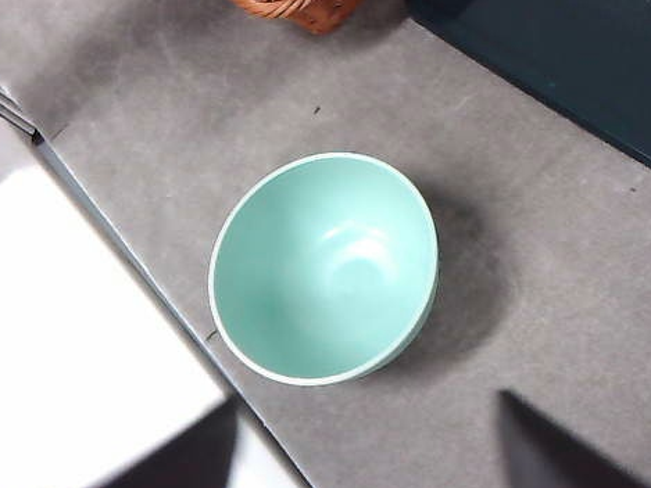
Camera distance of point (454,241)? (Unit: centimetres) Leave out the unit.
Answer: 34.3
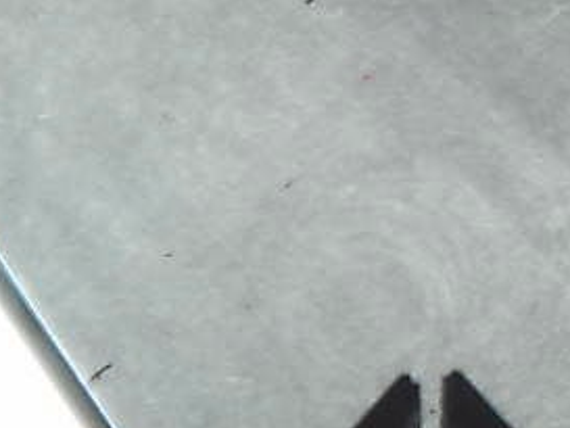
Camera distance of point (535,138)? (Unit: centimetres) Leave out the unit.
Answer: 31.7
